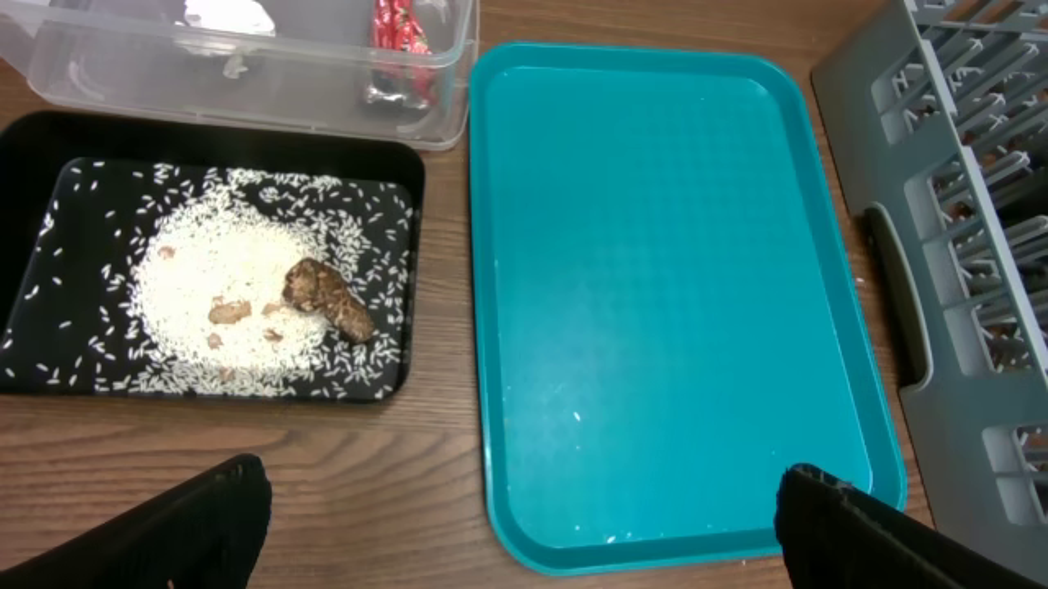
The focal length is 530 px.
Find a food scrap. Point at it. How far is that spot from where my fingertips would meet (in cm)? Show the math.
Where the fingertips would meet: at (520, 484), depth: about 9.5 cm
Food scrap: at (328, 298), depth: about 34.3 cm
Forward = object depth - fingertip depth = 34.3 - 9.5 = 24.8 cm
Right of the fingertips: about -12.7 cm
Down from the fingertips: about -3.2 cm
Total distance = sqrt(forward^2 + right^2 + down^2) = sqrt(24.8^2 + (-12.7)^2 + (-3.2)^2) = 28.0 cm
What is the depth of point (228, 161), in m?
0.386
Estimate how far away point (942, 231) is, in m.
0.391
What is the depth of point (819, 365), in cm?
41.2
